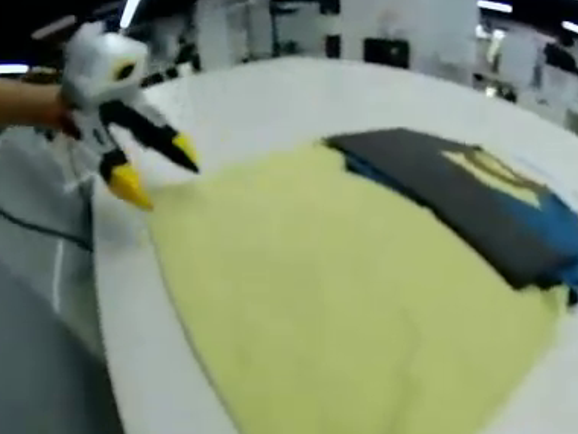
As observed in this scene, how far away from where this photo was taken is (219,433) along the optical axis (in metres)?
0.127

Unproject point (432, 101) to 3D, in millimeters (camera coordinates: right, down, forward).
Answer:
(349, -316, 724)

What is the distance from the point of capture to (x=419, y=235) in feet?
0.812

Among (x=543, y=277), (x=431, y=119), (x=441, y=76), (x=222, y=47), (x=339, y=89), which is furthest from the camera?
(x=222, y=47)

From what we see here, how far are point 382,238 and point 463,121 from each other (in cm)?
49.0

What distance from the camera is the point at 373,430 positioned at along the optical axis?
0.398 ft

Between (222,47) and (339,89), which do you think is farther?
(222,47)

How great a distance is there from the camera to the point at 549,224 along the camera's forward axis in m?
0.255

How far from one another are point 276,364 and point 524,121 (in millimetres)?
901

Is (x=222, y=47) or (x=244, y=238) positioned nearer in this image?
(x=244, y=238)

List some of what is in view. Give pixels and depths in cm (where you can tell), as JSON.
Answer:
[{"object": "folded dark grey garment", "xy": [476, 197], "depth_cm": 29.6}, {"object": "cable", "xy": [19, 221]}, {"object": "yellow template sheet", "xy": [339, 303], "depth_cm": 19.2}]

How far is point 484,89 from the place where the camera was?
2.699m

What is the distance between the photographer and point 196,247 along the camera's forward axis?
0.256 metres

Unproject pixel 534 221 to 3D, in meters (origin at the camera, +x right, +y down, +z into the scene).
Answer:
(0.248, -0.013, 0.260)

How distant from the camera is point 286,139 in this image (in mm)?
461

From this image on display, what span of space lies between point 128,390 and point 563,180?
0.596 metres

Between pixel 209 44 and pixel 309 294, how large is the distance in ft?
20.394

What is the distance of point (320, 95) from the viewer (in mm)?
737
